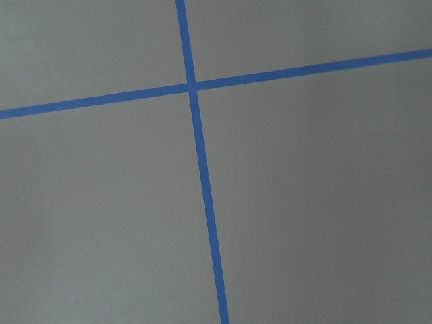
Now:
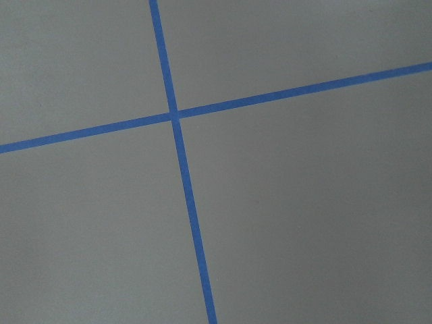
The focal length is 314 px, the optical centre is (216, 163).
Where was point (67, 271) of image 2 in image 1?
[73, 245]
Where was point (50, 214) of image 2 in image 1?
[57, 185]
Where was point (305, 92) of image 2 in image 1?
[332, 68]
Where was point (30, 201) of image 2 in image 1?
[36, 170]
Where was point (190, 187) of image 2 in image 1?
[205, 164]
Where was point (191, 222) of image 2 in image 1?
[204, 200]
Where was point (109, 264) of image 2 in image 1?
[117, 240]
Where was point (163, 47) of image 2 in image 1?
[183, 13]
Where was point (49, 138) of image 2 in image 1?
[58, 105]
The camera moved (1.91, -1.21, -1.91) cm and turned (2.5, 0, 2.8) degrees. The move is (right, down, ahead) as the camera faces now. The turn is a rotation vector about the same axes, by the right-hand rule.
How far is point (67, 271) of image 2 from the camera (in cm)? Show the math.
Same point in image 1: (73, 245)
Lens distortion: small
Without the rotation = (73, 245) rotated by (-2.5, 0, -2.8) degrees = (76, 267)
Disparity in x = 76 - 67 = 9 px, too small to triangulate
Depth ~ 37.3 cm
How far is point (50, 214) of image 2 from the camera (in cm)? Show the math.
Same point in image 1: (57, 185)
Lens distortion: small
Without the rotation = (57, 185) rotated by (-2.5, 0, -2.8) degrees = (58, 207)
Disparity in x = 58 - 50 = 8 px, too small to triangulate
Depth ~ 37.5 cm
